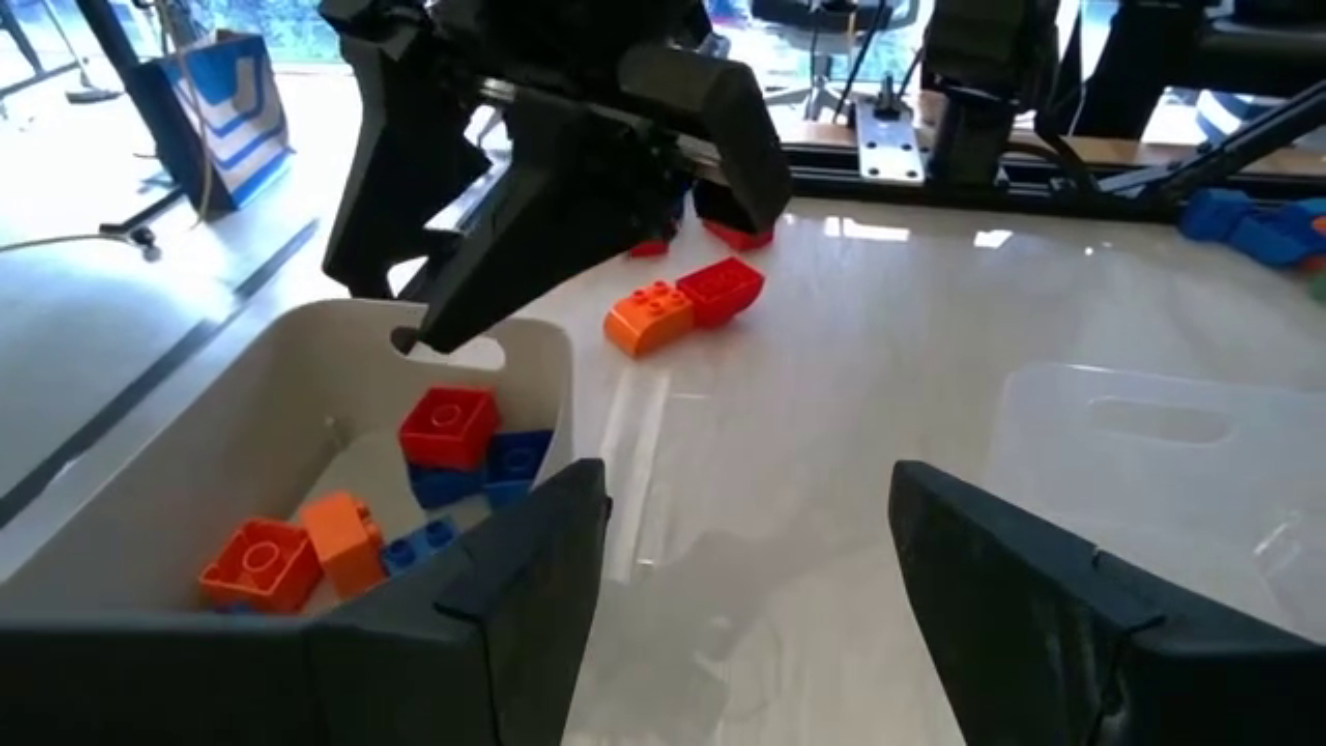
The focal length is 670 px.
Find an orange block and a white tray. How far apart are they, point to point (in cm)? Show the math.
Orange block: pixel (651, 318), depth ≈ 39.7 cm
White tray: pixel (282, 436), depth ≈ 30.1 cm
Difference across the image ≈ 17.5 cm
Depth difference = 39.7 - 30.1 = 9.6 cm
Distance = sqrt(difference across the image^2 + depth difference^2) = sqrt(17.5^2 + 9.6^2) = 20.0 cm
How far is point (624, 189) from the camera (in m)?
0.187
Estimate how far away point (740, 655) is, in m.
0.264
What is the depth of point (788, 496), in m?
0.323
